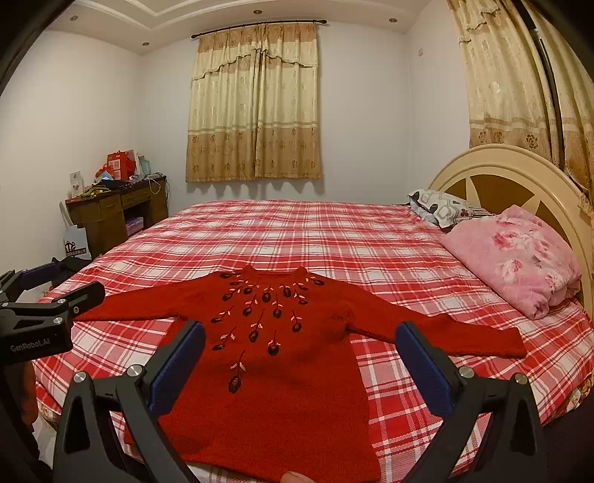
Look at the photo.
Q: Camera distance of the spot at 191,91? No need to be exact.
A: 1.8 m
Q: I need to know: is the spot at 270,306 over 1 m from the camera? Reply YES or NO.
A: NO
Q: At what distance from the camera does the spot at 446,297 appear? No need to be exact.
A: 0.5 m
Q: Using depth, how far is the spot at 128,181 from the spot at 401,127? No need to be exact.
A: 2.7 m
